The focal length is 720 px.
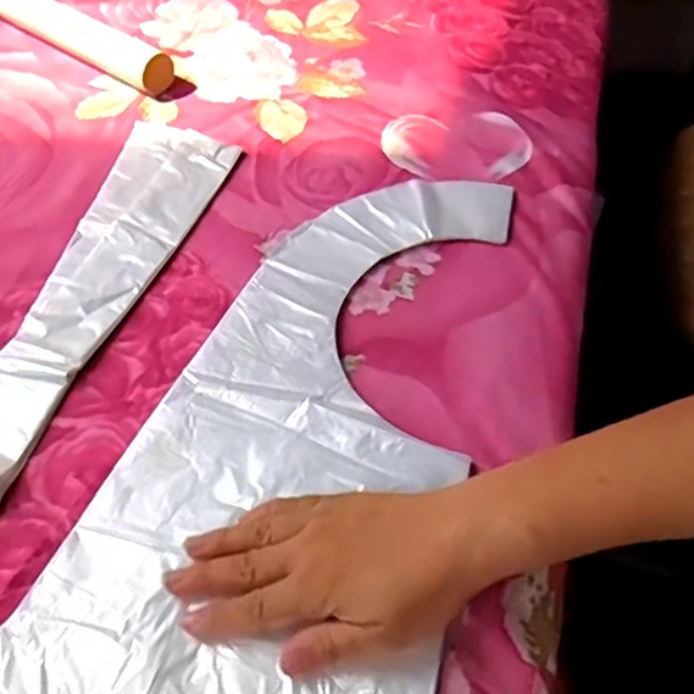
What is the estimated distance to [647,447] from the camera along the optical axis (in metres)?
0.35

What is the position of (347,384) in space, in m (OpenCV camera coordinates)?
(0.000, 0.023, 0.458)

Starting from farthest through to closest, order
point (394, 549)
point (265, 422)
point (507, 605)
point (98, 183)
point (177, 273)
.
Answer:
point (98, 183), point (177, 273), point (265, 422), point (507, 605), point (394, 549)

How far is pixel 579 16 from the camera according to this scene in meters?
0.74

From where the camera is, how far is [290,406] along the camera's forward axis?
44.6 cm

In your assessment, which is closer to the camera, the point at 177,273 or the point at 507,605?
the point at 507,605

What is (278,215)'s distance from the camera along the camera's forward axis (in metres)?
0.56

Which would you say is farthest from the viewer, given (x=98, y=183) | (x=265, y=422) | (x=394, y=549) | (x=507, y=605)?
(x=98, y=183)

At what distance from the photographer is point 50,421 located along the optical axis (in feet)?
1.47

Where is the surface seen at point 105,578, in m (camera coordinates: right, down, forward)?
(-0.126, 0.120, 0.384)

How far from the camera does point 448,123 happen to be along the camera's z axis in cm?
63.3

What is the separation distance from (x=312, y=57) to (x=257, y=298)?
1.031 ft

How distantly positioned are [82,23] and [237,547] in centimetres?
52.9

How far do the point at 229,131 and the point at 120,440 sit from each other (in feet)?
1.00

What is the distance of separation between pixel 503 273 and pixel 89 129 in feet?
1.24

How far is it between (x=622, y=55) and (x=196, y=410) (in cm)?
164.6

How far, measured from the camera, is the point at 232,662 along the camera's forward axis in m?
0.36

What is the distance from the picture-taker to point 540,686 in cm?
36.6

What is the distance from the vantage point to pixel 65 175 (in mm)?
586

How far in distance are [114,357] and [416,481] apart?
0.21 metres

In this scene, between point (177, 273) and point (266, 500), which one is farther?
point (177, 273)

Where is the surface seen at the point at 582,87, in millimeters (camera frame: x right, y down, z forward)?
(220, -243, 665)

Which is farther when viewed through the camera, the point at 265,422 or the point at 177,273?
the point at 177,273
